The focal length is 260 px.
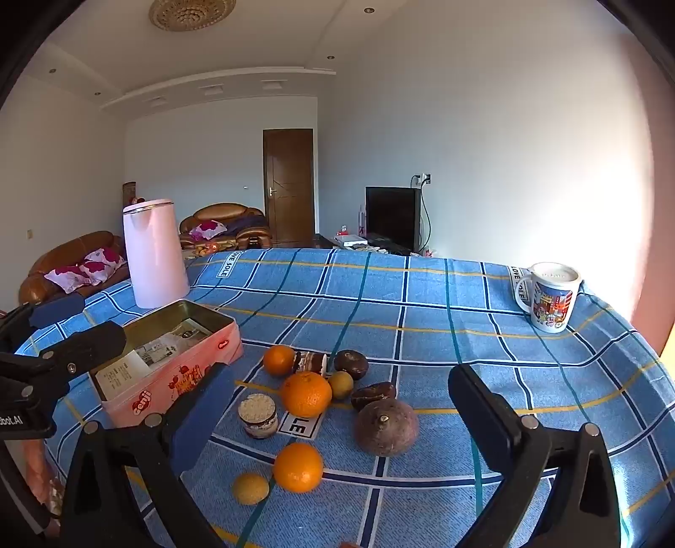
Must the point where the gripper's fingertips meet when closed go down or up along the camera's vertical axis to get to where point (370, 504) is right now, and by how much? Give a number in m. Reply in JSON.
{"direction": "down", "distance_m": 0.115}

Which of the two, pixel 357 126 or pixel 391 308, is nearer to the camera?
pixel 391 308

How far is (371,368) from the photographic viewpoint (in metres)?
0.288

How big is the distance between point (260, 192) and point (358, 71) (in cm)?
256.5

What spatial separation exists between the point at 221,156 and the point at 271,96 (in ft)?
4.466

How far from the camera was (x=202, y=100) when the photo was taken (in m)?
2.968

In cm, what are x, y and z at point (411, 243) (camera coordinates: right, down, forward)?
(47.1, -31.8, 167.7)

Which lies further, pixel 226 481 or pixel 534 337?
pixel 534 337

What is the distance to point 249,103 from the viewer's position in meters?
3.333

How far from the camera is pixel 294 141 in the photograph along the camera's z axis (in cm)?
391.1

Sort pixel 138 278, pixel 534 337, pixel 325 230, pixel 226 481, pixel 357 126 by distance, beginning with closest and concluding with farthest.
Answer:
1. pixel 226 481
2. pixel 534 337
3. pixel 138 278
4. pixel 357 126
5. pixel 325 230

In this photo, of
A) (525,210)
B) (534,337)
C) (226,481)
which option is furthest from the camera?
(525,210)

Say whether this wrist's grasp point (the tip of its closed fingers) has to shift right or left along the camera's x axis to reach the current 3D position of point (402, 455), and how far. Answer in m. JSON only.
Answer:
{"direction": "right", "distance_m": 0.050}

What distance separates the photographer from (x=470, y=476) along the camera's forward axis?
143 millimetres

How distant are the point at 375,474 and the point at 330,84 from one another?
4.287 m

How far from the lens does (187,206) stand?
359.5 centimetres

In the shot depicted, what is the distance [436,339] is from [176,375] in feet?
1.052

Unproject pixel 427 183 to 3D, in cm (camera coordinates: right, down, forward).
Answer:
(60.8, -75.3, 164.6)

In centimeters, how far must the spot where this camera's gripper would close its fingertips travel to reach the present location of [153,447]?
9.7

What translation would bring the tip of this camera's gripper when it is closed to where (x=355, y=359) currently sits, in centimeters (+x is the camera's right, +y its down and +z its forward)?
(1.5, 3.7, 14.3)

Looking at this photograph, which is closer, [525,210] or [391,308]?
[391,308]

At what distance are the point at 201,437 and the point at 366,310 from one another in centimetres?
35.8

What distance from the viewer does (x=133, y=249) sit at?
388 millimetres

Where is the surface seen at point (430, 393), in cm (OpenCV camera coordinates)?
(9.2, 10.5, 24.1)

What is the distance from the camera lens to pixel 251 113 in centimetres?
341.8

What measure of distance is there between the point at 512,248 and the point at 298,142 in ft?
13.233

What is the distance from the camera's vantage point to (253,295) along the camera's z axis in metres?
0.479
